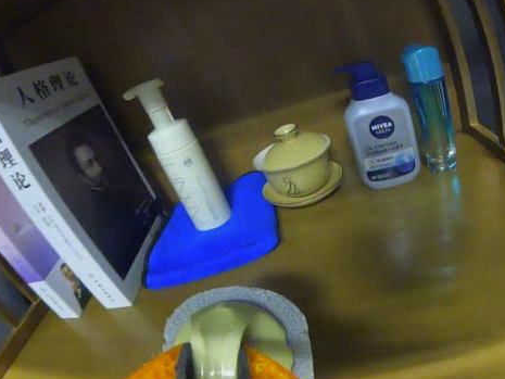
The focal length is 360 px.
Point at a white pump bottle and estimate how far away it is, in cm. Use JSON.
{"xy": [176, 148], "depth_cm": 33.0}
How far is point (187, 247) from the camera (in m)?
0.335
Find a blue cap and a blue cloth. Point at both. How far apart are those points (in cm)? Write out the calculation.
Blue cap: at (417, 55), depth ~ 24.4 cm
Blue cloth: at (196, 254), depth ~ 32.7 cm
Gap across the image ~ 27.5 cm
Depth gap = 32.7 - 24.4 = 8.3 cm
Straight-line distance = sqrt(gap across the image**2 + depth gap**2) = sqrt(27.5**2 + 8.3**2) = 28.7 cm
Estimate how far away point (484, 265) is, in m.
0.196
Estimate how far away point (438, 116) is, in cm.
27.6
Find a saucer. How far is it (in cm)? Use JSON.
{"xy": [278, 200], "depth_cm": 35.6}
